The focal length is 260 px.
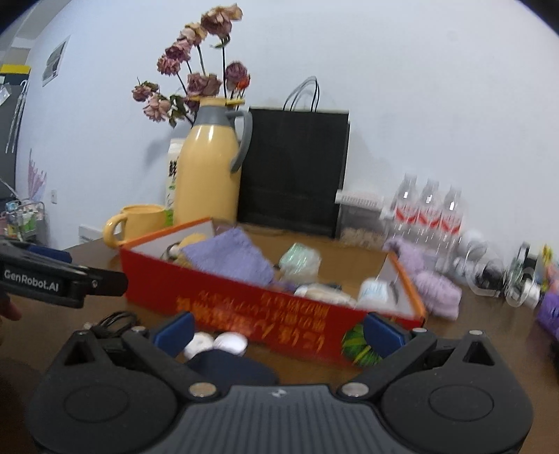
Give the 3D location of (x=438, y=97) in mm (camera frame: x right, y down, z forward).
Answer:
(415, -404, 498)

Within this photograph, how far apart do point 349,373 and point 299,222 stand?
408 mm

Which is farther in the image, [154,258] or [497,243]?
[497,243]

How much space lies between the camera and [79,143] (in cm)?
93.9

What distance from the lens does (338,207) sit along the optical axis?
557 mm

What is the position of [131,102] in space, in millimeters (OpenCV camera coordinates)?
(-594, -597, 788)

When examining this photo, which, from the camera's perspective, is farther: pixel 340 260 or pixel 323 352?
pixel 340 260

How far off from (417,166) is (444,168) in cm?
7.8

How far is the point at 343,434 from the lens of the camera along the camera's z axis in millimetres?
41

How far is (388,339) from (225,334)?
0.576 ft

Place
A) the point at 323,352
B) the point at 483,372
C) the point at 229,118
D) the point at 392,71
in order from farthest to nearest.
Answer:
1. the point at 392,71
2. the point at 229,118
3. the point at 323,352
4. the point at 483,372

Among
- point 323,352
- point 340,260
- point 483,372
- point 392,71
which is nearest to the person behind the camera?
point 483,372

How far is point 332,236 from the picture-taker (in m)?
0.570

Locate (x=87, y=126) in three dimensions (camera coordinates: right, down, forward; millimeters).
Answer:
(-937, -611, 896)

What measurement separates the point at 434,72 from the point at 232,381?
79.1 centimetres

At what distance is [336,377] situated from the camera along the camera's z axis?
215 mm

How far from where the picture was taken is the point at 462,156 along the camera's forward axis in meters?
0.520

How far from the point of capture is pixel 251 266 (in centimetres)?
31.2

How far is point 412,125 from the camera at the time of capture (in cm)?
54.5

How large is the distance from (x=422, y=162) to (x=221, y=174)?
1.606ft

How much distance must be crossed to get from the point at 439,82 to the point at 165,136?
871 mm

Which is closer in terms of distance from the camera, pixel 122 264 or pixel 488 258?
pixel 122 264

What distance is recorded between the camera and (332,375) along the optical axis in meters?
0.217
